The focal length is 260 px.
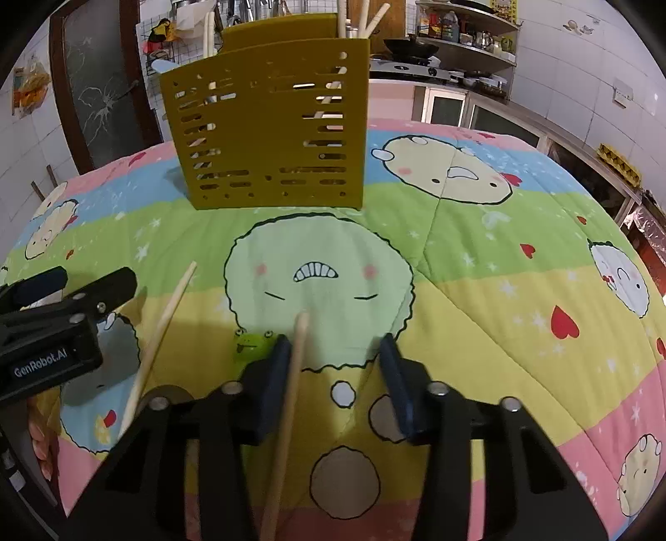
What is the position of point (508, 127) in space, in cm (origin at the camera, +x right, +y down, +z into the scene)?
(90.4, -75.7, 93.5)

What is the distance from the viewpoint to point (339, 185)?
186 mm

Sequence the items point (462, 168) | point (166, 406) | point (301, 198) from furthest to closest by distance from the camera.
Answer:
point (462, 168) > point (301, 198) > point (166, 406)

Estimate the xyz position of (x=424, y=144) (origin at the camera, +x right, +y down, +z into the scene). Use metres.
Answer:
(0.111, -0.156, 0.270)

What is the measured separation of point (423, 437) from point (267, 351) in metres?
0.084

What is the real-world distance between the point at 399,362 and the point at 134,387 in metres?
0.139

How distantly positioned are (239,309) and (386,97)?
1.277m

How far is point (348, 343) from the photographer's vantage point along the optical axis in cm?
12.3

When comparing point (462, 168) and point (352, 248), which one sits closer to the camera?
point (352, 248)

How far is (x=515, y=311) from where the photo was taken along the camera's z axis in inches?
4.96

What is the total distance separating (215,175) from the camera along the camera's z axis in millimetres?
182

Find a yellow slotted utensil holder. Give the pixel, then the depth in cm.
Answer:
(270, 132), 15.5 cm

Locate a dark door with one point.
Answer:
(98,91)

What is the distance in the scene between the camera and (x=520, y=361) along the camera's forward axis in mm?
106

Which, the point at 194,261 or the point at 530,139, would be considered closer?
the point at 194,261

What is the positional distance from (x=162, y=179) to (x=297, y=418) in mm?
297

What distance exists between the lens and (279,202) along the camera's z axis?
19.8 cm

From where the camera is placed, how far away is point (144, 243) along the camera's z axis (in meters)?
0.175

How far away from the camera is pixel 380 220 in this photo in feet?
0.601
